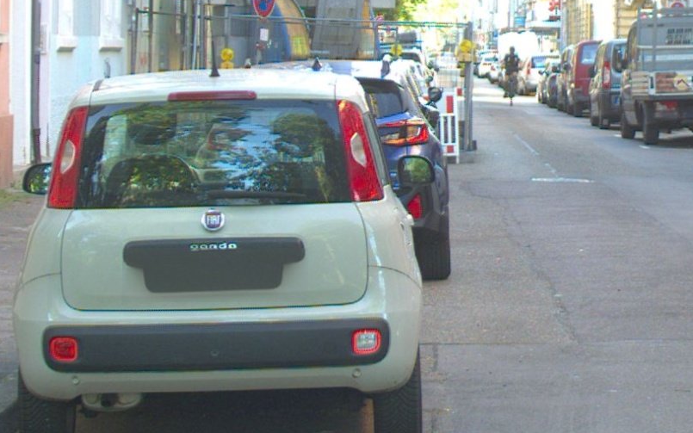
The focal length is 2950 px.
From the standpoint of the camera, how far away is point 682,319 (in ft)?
57.4

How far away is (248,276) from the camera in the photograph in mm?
11302

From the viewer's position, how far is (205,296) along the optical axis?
11332mm

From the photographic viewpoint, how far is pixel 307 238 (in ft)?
37.3

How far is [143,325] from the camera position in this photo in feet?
37.1

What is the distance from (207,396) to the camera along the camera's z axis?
1136 cm

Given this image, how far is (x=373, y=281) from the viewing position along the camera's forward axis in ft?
37.4

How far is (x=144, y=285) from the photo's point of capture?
11348 millimetres
